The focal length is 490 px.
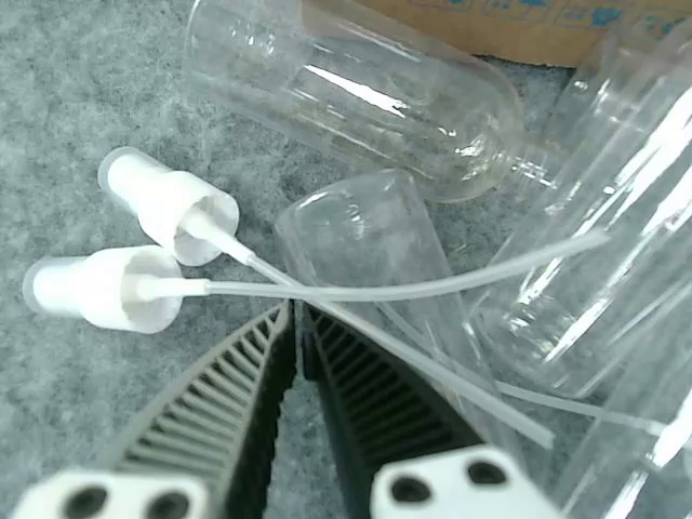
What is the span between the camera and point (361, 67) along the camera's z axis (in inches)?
6.71

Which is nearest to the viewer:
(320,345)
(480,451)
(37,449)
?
(480,451)

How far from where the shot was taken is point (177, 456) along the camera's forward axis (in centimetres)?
7.9

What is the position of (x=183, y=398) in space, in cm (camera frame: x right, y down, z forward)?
(-3.0, 2.5, 9.3)

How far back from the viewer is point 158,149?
0.177 m

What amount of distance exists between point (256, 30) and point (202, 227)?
3.22 inches

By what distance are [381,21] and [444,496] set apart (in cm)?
15.7

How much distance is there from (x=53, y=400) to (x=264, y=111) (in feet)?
0.396

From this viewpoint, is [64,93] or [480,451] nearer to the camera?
[480,451]

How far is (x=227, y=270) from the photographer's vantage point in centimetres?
16.5

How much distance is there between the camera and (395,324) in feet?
0.483

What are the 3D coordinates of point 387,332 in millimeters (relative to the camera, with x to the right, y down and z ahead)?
(13, 21, 148)

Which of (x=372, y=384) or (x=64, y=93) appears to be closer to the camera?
(x=372, y=384)

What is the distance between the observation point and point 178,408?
3.54 inches

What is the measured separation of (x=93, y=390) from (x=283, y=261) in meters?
0.075

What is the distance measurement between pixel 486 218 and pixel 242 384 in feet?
0.337

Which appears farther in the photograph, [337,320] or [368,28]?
[368,28]

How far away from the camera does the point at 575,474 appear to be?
142mm

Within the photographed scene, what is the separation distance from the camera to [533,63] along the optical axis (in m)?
0.177

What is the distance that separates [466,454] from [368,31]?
147mm

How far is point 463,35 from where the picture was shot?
0.171 meters

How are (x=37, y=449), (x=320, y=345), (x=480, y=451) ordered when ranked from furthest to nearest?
1. (x=37, y=449)
2. (x=320, y=345)
3. (x=480, y=451)

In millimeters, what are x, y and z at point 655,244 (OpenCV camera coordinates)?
(95, -6, 150)
